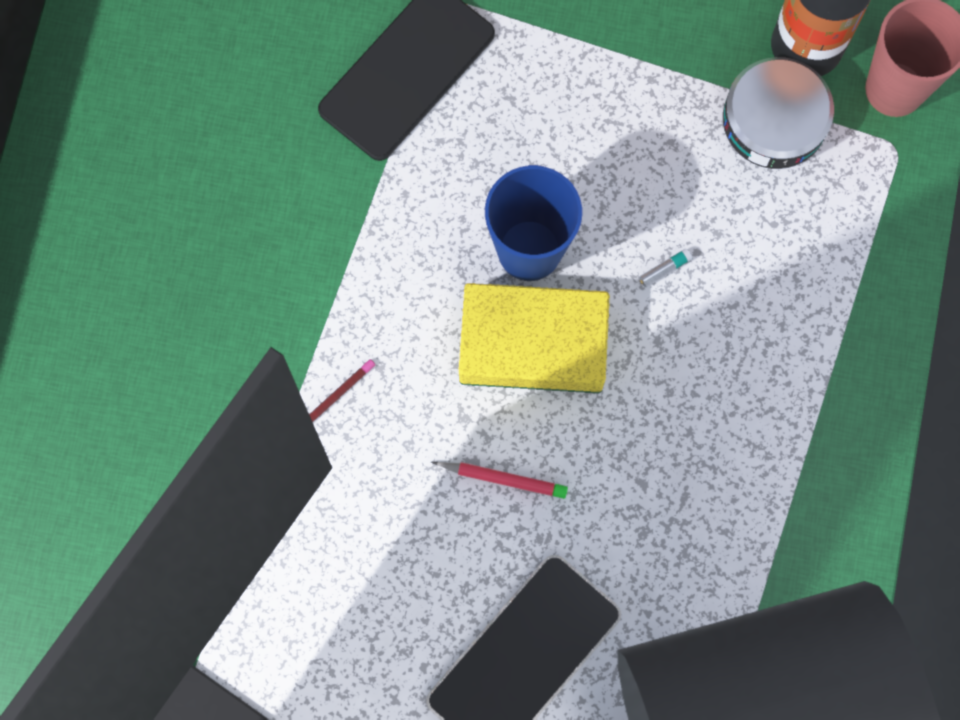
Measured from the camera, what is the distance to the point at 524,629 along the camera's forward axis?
1.393 m

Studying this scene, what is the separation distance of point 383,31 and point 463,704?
543mm

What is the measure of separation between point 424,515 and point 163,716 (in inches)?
9.69

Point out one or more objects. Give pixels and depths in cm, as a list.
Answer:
- phone (405,74): 149.4 cm
- battery (665,267): 145.6 cm

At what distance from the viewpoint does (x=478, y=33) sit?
1503 millimetres

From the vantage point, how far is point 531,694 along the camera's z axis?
4.534 feet

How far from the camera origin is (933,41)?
1452 mm

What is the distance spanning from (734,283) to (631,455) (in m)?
0.162

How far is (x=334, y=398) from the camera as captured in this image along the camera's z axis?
4.707 ft

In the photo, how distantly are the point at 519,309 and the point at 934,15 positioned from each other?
0.392 m

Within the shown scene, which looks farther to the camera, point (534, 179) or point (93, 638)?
point (534, 179)

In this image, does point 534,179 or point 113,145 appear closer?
point 534,179

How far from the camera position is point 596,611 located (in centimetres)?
139.6

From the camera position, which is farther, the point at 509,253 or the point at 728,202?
the point at 728,202

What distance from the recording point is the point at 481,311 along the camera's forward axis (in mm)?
1418

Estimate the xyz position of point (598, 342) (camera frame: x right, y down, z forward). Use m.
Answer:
(0.091, -0.013, 1.412)

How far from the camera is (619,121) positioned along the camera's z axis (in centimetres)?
149.4

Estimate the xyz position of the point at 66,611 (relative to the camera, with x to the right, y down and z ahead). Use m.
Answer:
(-0.314, 0.191, 1.404)
